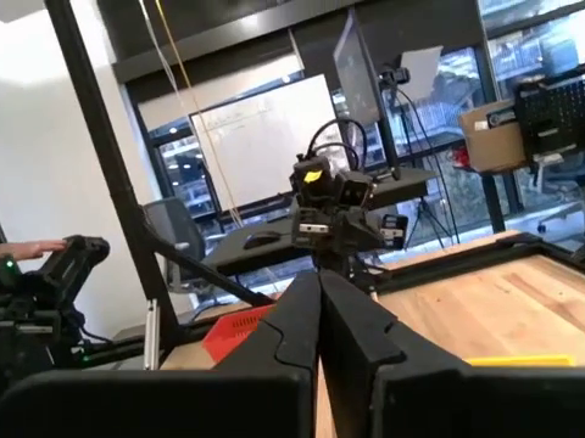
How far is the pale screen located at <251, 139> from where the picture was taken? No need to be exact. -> 3.3 meters
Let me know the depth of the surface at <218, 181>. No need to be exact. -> 3.4 meters
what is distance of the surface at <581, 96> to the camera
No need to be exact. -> 2.1 meters
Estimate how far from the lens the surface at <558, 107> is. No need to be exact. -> 2.1 meters
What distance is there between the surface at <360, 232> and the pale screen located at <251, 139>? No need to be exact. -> 2.9 meters
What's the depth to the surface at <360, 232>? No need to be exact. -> 0.6 meters
